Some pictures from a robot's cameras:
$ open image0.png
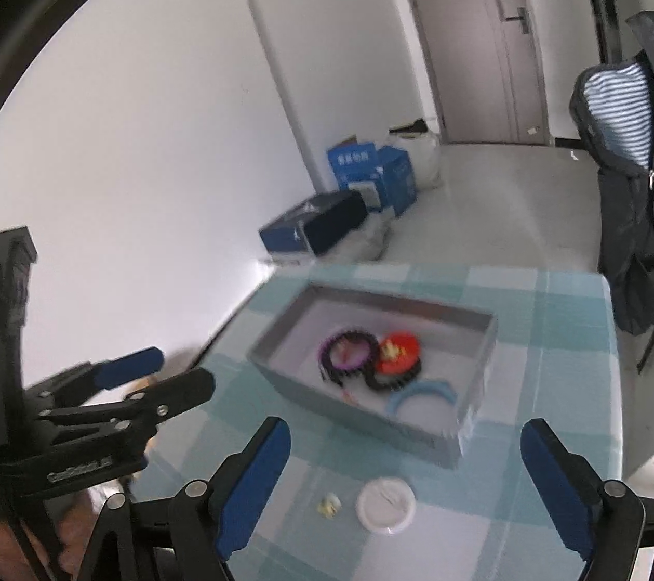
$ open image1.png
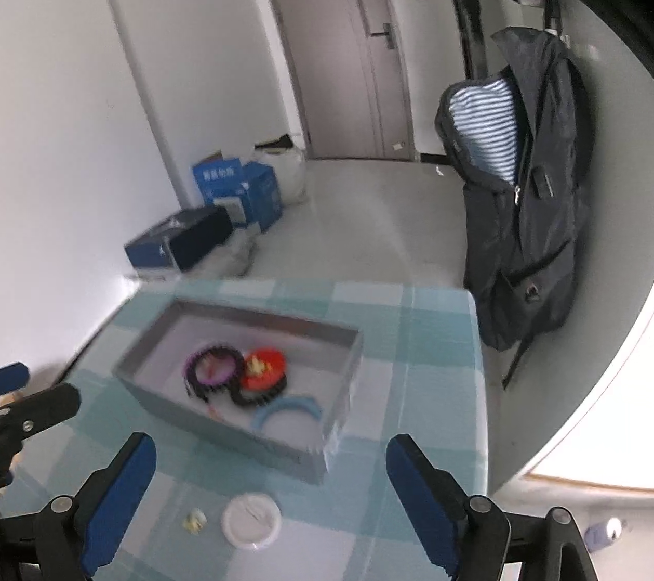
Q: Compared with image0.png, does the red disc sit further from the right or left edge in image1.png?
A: right
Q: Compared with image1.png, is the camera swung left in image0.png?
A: yes
